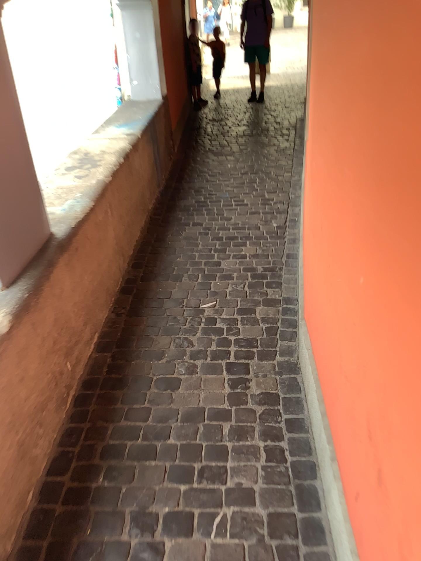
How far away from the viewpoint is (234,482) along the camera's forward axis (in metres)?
1.60

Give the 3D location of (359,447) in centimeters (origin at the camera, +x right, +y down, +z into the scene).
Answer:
(36, 42, 112)

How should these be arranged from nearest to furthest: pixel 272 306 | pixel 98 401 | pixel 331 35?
pixel 331 35 < pixel 98 401 < pixel 272 306

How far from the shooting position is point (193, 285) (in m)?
2.74

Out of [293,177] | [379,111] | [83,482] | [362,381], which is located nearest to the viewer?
[379,111]

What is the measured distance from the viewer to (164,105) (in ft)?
15.1

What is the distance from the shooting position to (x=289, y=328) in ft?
7.61

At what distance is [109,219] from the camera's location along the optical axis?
264cm

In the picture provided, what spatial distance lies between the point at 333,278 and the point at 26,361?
1.04m

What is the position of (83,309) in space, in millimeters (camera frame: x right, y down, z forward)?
(-582, 160, 2143)

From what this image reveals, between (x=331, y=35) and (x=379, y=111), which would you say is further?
(x=331, y=35)

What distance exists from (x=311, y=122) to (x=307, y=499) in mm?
1259

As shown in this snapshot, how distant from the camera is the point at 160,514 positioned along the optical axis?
151 centimetres

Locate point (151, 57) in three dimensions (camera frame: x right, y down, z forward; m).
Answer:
(-0.57, -2.11, 4.51)

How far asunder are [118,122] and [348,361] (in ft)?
10.7

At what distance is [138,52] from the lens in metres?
4.51

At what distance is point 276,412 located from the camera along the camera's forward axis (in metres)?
1.85

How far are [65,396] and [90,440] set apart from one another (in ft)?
0.73

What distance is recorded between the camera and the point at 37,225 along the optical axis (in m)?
1.88

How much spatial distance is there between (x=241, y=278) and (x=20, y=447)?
1593 mm

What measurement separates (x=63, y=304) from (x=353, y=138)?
133 cm

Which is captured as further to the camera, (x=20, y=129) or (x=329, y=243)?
(x=20, y=129)

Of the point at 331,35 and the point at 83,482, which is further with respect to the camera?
the point at 83,482
